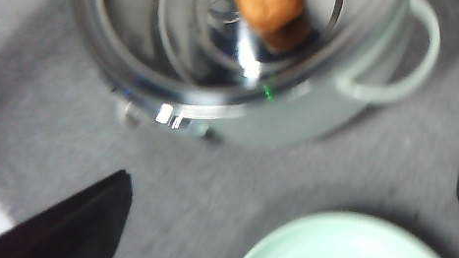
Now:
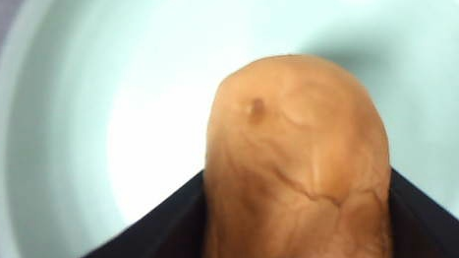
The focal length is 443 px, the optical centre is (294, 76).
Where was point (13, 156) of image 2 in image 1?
out of view
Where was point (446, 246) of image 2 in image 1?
on the gripper
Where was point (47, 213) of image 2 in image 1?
out of view
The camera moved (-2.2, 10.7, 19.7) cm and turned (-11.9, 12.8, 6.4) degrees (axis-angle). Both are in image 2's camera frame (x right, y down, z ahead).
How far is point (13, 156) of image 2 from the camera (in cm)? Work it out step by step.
Match in image 1: out of view, so can't triangulate
Depth by eye ~ 15.2 cm
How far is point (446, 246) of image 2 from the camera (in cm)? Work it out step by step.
Match in image 1: it moves with the camera, so can't triangulate
Depth by eye ~ 8.3 cm
